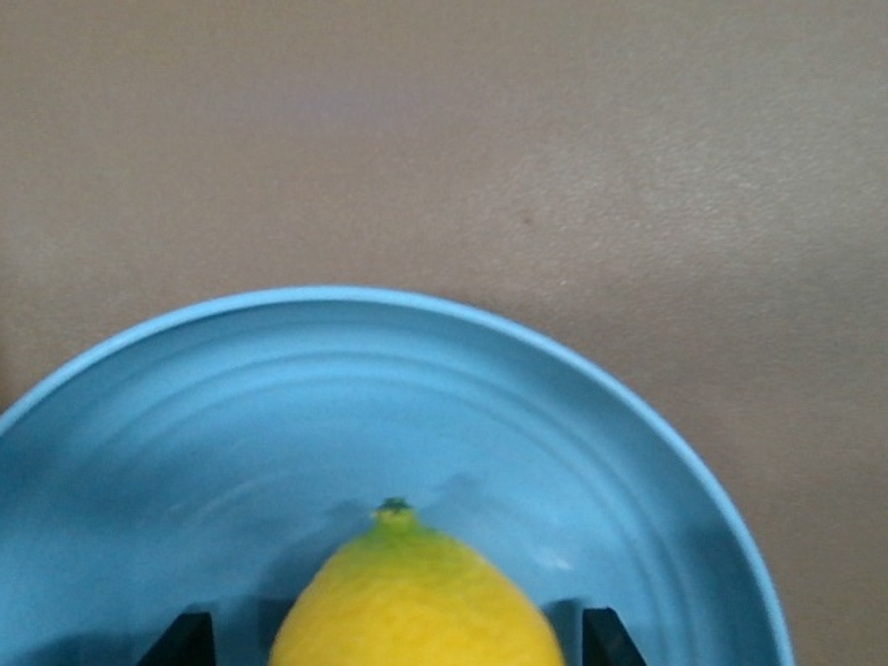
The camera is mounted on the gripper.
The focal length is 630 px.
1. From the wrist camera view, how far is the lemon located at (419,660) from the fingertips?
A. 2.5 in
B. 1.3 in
A.
